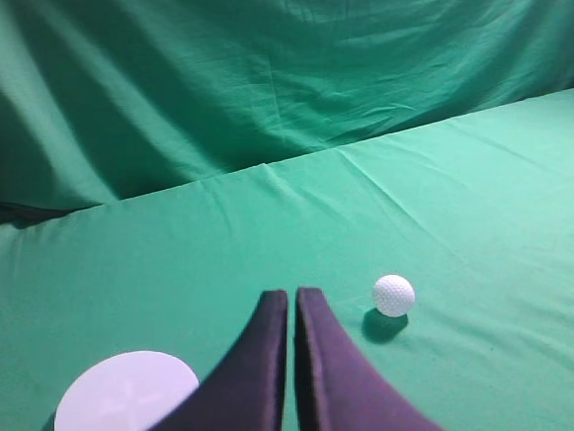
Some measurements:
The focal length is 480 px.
In the real scene, the spot at pixel column 546, row 265 and the spot at pixel column 263, row 124 are separated by 47.2 centimetres, point to point.
Measured point to point, the spot at pixel column 525, row 263 and the spot at pixel column 147, row 26 are 56.1 centimetres apart.
Measured from the camera, the spot at pixel column 562, row 115 is 85.7 centimetres away.
Relative to the camera, the spot at pixel column 147, row 26 sits at a depth of 66.2 centimetres.
Out of the spot at pixel column 230, row 248 and the spot at pixel column 263, row 124, closest to the camera is the spot at pixel column 230, row 248.
The distance between the lens and the spot at pixel column 515, row 27 is 86.5 centimetres.
